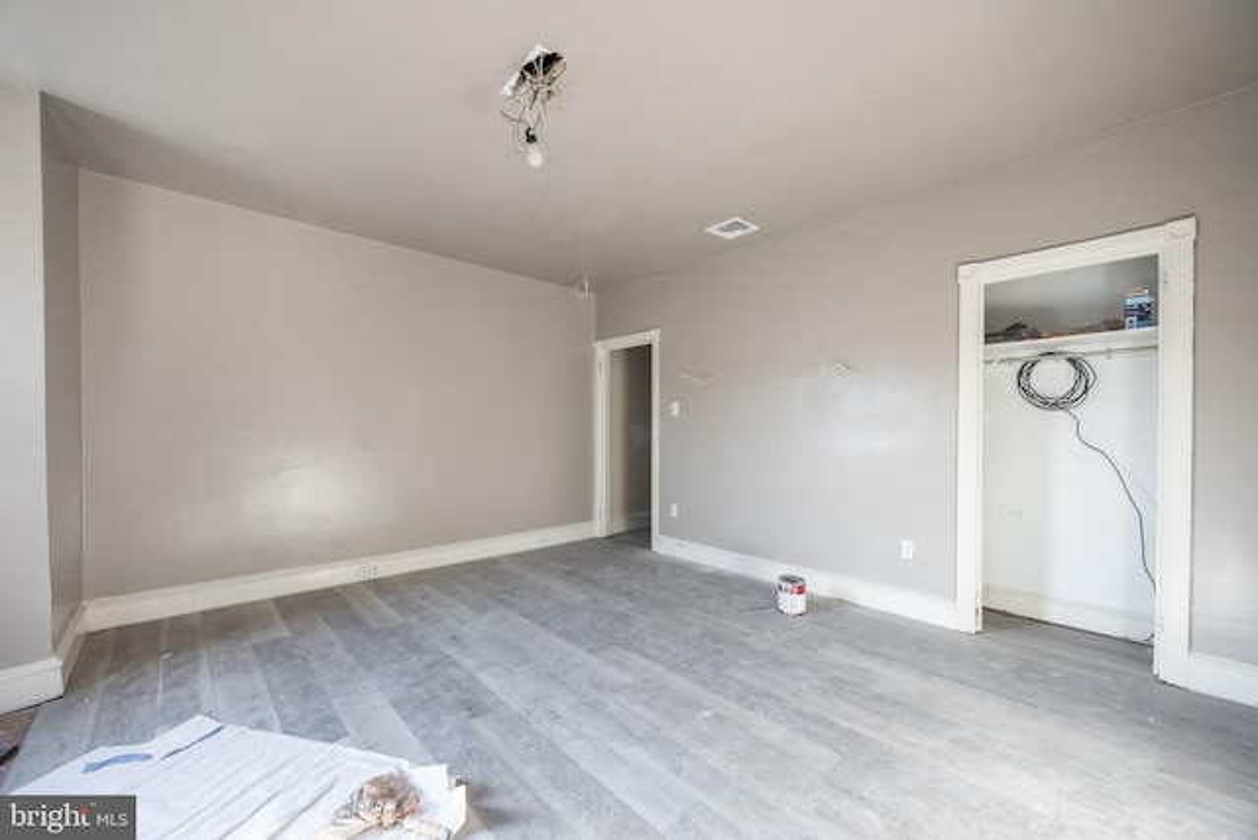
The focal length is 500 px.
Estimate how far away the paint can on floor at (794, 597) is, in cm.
318.6
